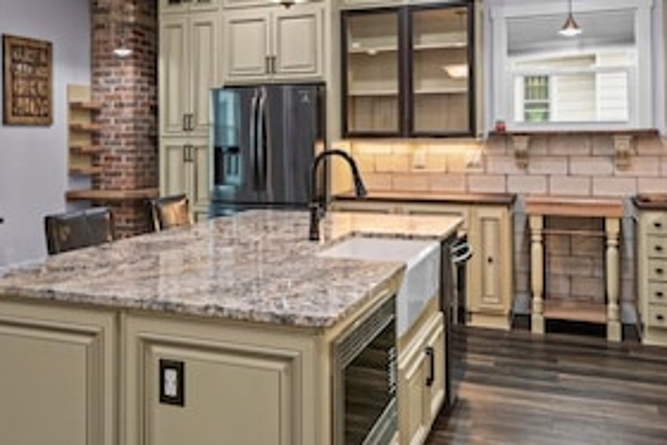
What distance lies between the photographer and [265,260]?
2684 mm

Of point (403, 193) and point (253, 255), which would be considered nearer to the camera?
point (253, 255)

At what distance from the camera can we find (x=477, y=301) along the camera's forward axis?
213 inches

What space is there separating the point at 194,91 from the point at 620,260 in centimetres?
339

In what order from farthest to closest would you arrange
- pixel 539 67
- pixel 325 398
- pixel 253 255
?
pixel 539 67 > pixel 253 255 > pixel 325 398

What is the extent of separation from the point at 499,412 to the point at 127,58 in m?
4.03

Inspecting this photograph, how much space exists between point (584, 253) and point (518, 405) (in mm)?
2032

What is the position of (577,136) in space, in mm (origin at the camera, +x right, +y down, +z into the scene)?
(1766, -654, 5605)

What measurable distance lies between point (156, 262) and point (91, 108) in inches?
160

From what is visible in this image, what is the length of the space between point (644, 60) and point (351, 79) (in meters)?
2.05

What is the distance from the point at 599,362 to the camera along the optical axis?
4666mm

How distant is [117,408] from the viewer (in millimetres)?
2110

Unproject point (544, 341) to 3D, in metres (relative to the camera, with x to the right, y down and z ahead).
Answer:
(1.35, 0.75, 5.11)

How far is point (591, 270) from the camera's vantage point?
5.62 metres

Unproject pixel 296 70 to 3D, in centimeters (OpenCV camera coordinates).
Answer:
(-30, -118, 558)

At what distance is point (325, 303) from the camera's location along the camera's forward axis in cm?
200

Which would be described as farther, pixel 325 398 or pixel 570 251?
pixel 570 251

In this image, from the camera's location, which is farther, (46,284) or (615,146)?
(615,146)

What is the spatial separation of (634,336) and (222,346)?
4003 mm

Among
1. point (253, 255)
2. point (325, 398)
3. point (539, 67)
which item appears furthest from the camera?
point (539, 67)

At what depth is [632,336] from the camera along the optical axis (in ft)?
17.3

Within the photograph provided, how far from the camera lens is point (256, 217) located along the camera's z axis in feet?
13.4

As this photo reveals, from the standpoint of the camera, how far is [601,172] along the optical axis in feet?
18.3
